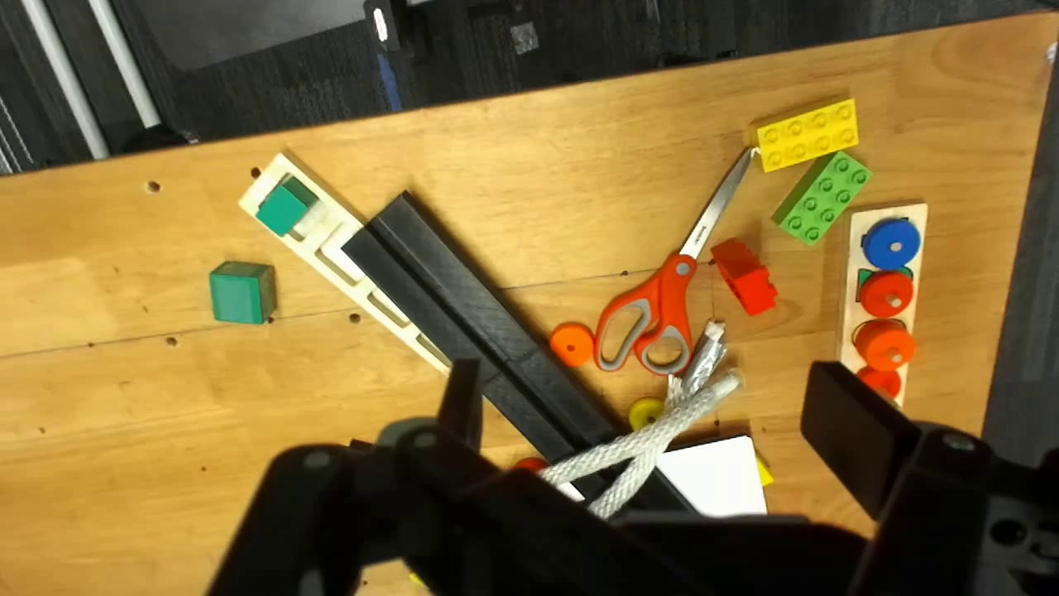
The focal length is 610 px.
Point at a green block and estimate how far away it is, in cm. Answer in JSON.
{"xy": [240, 293], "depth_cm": 45.7}
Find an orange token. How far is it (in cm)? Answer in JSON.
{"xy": [572, 343], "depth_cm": 49.2}
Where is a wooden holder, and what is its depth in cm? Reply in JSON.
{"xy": [852, 314], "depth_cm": 47.5}
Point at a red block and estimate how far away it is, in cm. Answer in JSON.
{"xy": [745, 275], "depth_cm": 41.1}
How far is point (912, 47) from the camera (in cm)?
40.0
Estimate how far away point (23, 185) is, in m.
0.456
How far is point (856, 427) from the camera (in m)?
0.135
